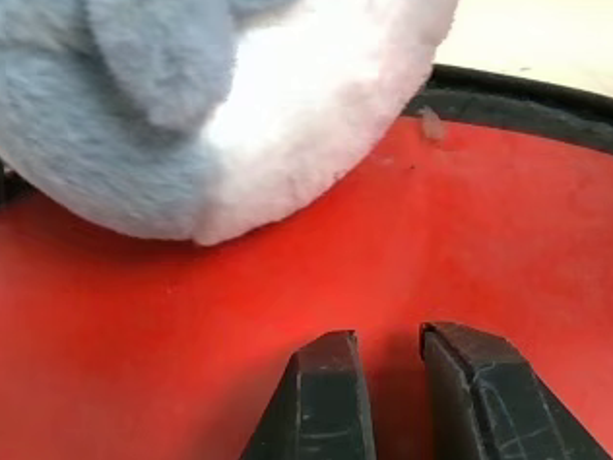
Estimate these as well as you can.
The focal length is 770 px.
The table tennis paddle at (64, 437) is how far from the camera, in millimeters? 100 millimetres
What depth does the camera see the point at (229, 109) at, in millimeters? 104 millimetres
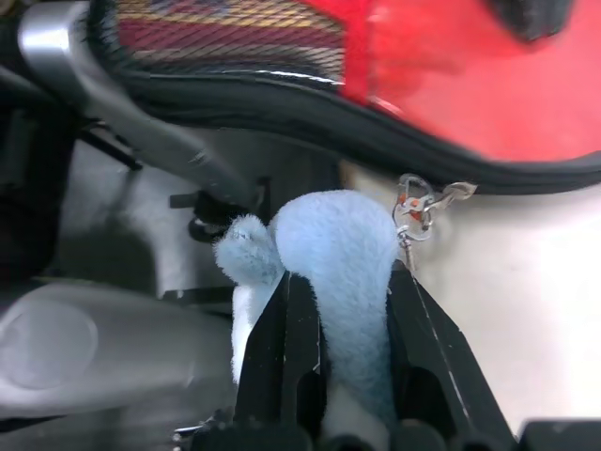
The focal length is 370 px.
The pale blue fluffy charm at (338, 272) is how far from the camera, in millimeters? 76 millimetres
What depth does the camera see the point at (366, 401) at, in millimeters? 69 millimetres
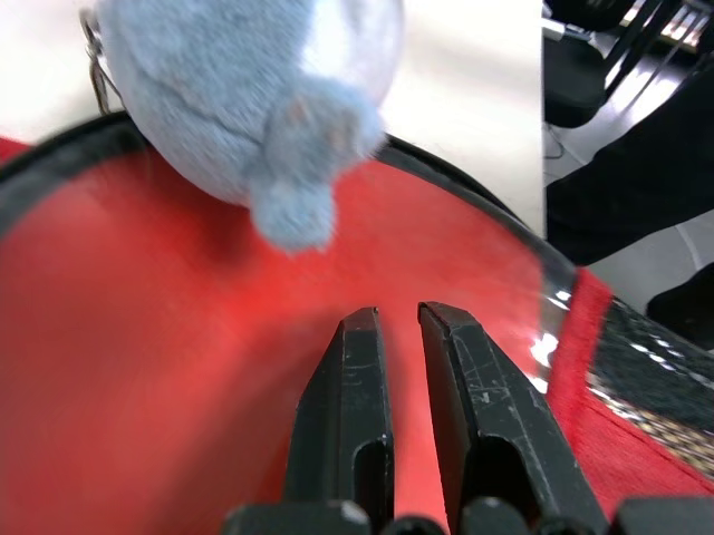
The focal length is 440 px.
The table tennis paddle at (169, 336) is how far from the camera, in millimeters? 105 millimetres
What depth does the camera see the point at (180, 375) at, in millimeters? 100 millimetres
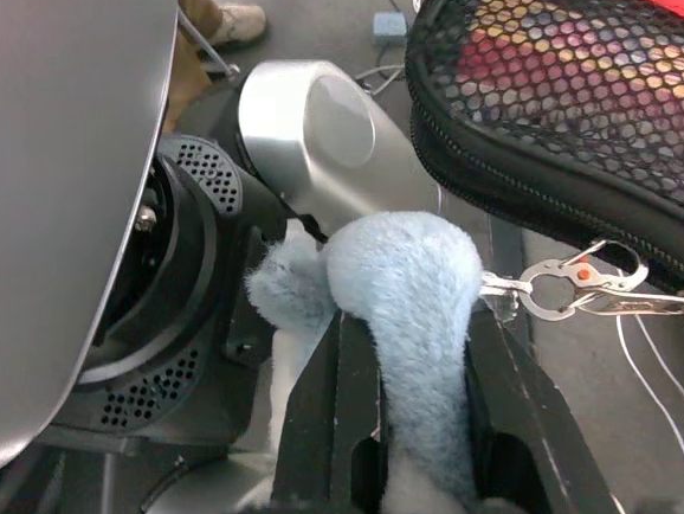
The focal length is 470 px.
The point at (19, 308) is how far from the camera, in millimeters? 96 millimetres
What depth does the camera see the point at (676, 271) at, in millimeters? 124 millimetres
